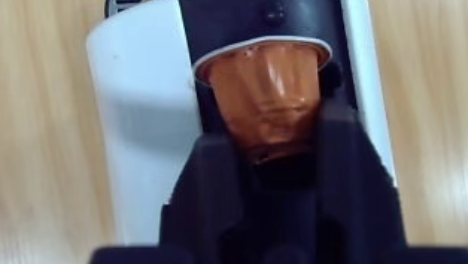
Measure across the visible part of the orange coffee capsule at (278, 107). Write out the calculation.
Real size: about 3.0 cm
Edge pixels: (257, 44), (295, 154)
Size in pixels = sqrt((295 - 257)^2 + (154 - 44)^2) = 116 px
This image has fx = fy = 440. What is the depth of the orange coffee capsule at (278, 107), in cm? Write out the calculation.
Depth = focal length * real size / size in pixels = 440 * 3.0 / 116 = 11.4 cm
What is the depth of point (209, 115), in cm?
12.4
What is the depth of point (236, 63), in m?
0.11
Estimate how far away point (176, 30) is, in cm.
12.4
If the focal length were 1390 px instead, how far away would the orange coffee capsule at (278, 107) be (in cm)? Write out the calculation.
Depth = focal length * real size / size in pixels = 1390 * 3.0 / 116 = 35.9 cm
